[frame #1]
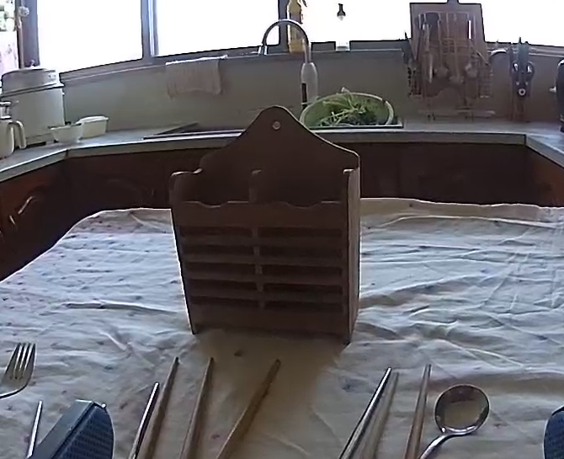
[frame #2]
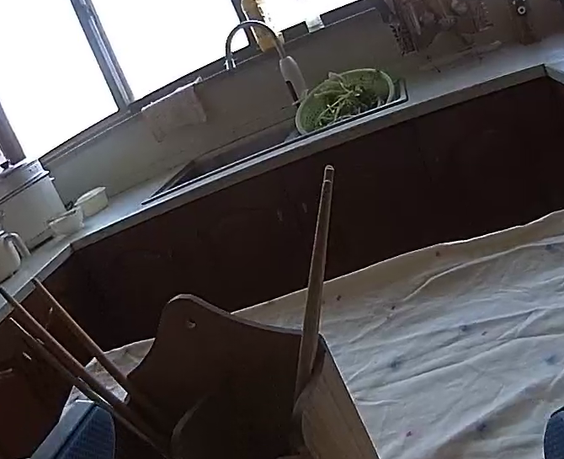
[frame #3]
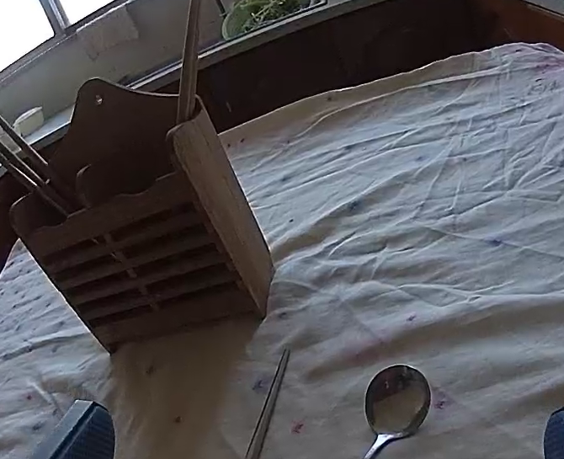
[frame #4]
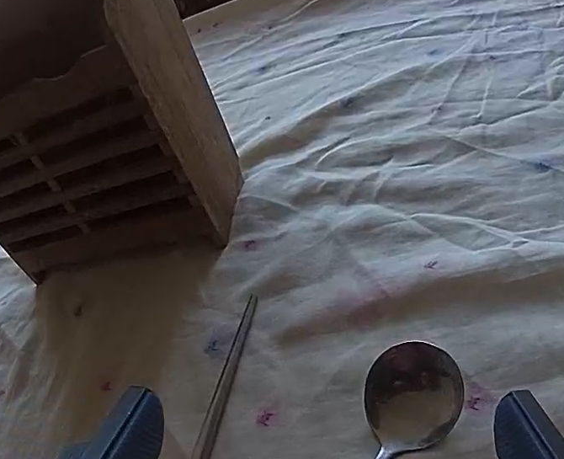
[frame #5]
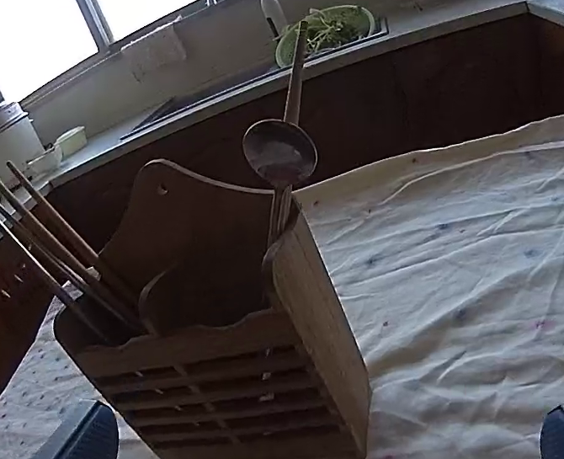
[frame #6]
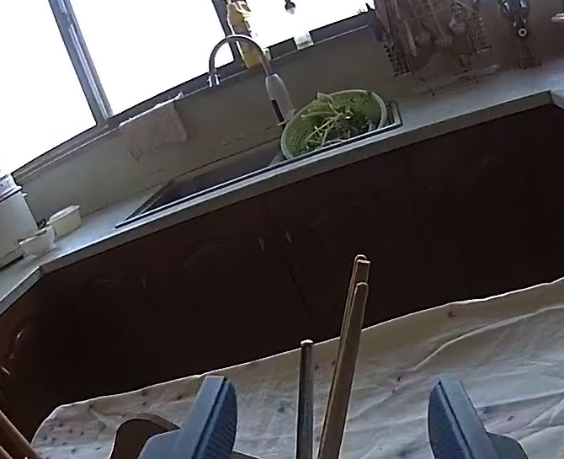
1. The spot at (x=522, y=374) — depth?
0.37 metres
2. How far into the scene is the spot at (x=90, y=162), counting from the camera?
1.87 metres
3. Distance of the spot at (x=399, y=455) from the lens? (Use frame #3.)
0.21 metres
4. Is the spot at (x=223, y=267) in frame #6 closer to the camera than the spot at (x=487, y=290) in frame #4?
no
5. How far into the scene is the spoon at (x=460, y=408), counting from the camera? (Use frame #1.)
0.30 metres
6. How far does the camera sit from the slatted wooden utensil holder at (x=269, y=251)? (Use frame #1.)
0.41 metres
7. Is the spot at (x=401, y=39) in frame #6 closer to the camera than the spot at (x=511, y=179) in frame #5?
no
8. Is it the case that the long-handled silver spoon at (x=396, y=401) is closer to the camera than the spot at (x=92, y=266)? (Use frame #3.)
yes
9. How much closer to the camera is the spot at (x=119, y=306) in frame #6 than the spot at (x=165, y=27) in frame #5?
0.33 metres
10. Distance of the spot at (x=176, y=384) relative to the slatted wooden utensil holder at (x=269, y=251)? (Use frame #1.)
0.13 metres
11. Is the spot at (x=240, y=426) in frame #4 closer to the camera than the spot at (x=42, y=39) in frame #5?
yes
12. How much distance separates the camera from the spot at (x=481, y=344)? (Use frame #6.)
0.42 metres
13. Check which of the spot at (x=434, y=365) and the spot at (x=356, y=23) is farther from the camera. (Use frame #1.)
the spot at (x=356, y=23)
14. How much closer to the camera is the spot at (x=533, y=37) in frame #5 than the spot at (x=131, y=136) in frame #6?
0.71 metres
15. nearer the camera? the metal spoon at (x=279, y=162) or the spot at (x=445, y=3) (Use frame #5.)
the metal spoon at (x=279, y=162)
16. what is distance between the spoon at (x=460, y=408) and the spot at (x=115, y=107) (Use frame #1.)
2.08 metres
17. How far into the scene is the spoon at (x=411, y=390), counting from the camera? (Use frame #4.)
0.15 metres
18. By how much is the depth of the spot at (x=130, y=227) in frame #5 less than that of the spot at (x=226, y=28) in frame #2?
1.60 metres
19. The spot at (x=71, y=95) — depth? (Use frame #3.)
1.93 metres
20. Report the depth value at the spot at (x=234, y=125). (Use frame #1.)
1.98 metres
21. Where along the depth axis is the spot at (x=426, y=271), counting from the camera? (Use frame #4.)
0.20 metres
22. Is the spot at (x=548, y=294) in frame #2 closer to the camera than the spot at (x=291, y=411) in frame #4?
no
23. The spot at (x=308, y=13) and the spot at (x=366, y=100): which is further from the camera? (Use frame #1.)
the spot at (x=308, y=13)
